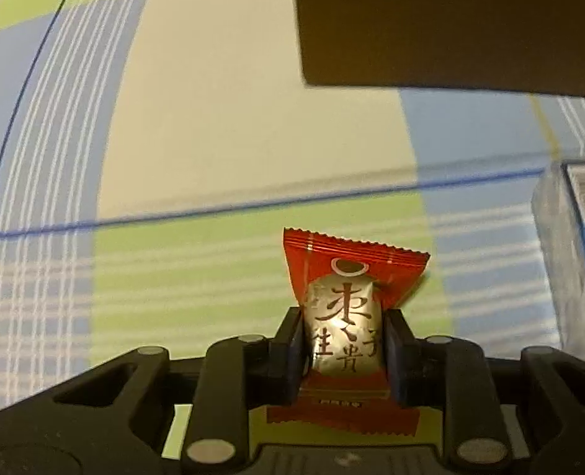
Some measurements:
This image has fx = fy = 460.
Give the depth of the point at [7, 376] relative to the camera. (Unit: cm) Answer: 17.4
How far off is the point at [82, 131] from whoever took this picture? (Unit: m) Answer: 0.222
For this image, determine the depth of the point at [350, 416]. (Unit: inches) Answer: 5.4
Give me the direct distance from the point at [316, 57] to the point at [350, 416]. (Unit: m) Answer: 0.151
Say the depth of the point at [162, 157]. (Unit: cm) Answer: 21.0
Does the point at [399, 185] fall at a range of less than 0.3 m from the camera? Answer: Yes.
